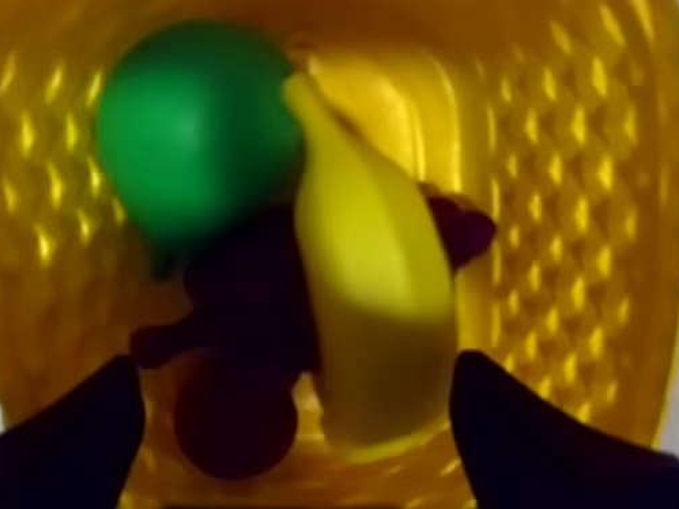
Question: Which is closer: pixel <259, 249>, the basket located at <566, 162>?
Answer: Pixel <259, 249>

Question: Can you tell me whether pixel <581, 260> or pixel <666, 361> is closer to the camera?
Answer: Pixel <666, 361>

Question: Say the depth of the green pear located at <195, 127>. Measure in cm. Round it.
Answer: 13 cm

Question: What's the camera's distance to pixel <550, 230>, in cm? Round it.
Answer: 18 cm

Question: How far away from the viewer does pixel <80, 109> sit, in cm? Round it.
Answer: 13 cm

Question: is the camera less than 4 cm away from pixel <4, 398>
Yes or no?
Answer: No

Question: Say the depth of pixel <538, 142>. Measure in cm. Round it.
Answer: 18 cm

